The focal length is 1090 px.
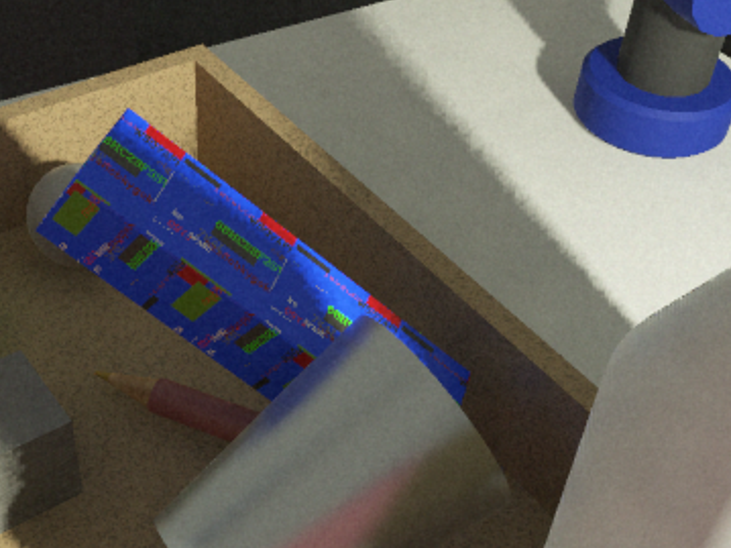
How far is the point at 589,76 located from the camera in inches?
28.25

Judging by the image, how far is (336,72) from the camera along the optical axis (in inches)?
30.00

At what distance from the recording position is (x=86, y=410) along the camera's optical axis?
1.691 feet

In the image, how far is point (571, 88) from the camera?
0.768m

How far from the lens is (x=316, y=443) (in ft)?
1.207

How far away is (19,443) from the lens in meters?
0.436

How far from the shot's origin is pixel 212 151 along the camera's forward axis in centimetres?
64.5

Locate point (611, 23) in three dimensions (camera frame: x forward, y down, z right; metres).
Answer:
(0.840, -0.188, 0.184)

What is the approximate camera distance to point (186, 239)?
42.2cm

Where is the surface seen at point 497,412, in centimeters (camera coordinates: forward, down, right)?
(50.0, 6.3, 6.0)

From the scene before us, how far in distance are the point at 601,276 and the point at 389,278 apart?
15.0 cm
